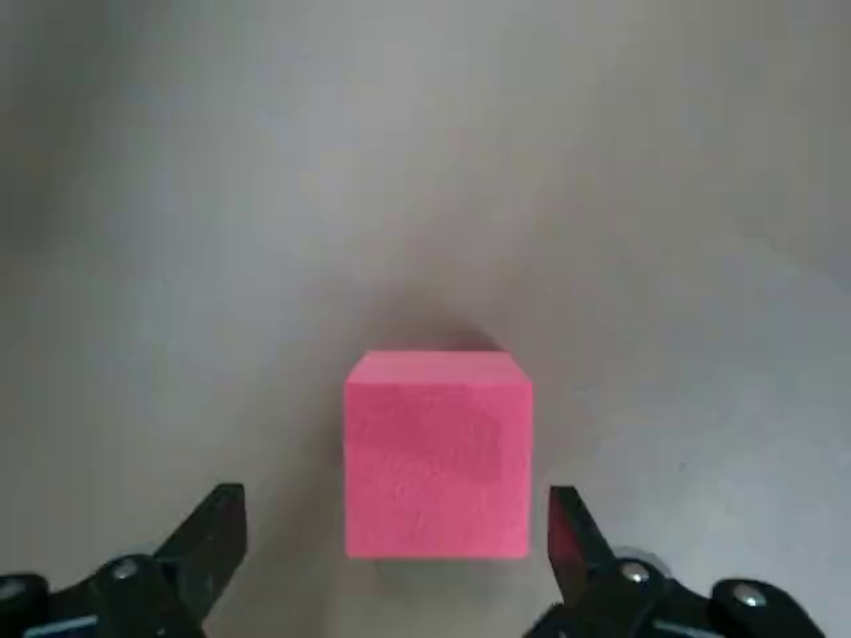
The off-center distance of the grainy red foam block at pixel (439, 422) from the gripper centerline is 1.2cm right.
